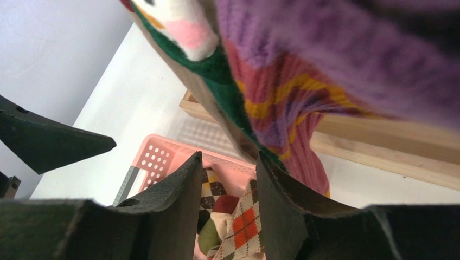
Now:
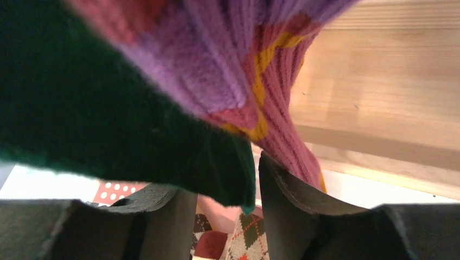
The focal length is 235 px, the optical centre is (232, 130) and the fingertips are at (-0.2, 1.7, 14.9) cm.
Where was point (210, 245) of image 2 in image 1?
[225, 204]
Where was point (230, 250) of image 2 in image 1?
[241, 203]
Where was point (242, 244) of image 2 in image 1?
[250, 200]
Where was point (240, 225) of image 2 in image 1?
[249, 187]
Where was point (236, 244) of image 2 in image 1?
[246, 199]
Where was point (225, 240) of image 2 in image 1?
[237, 202]
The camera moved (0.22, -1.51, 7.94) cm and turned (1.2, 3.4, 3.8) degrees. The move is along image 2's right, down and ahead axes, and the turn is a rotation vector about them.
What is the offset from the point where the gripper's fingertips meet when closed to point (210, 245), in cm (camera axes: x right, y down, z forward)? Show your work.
Match in image 1: (225, 204)
Lens distortion: small
With the camera's turn undone = (225, 204) rotated by (-1.2, -3.4, -3.8) degrees = (216, 210)
Shift in y = 210 - 245 = -35 px
Pixels from centre = 210 - 130 = 80 px
Depth = (focal length · move down - pixels from centre · move ahead) / shift = (235 · (-1.51) - 80 · 7.94) / (-35) = (-354.85 - 635.2) / (-35) = -990.05 / (-35) = 28.3 cm
Right of the camera ≈ -2.6 cm
Down from the camera ≈ 14.1 cm
From the fingertips = (right, down, depth) - fingertips = (-2.6, 14.1, 28.3) - (-0.2, 1.7, 14.9) = (-2.4, 12.4, 13.4) cm
Between the fingers? no
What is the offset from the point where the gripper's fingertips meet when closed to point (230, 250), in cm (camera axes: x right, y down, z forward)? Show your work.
Match in image 1: (241, 203)
Lens distortion: small
With the camera's turn undone = (241, 203) rotated by (-1.2, -3.4, -3.8) degrees = (232, 208)
Shift in y = 208 - 250 = -42 px
Pixels from centre = 208 - 130 = 78 px
Depth = (focal length · move down - pixels from centre · move ahead) / shift = (235 · (-1.51) - 78 · 7.94) / (-42) = (-354.85 - 619.32) / (-42) = -974.17 / (-42) = 23.2 cm
Right of the camera ≈ -0.2 cm
Down from the camera ≈ 12.0 cm
From the fingertips = (right, down, depth) - fingertips = (-0.2, 12.0, 23.2) - (-0.2, 1.7, 14.9) = (0.0, 10.3, 8.3) cm
Between the fingers? no
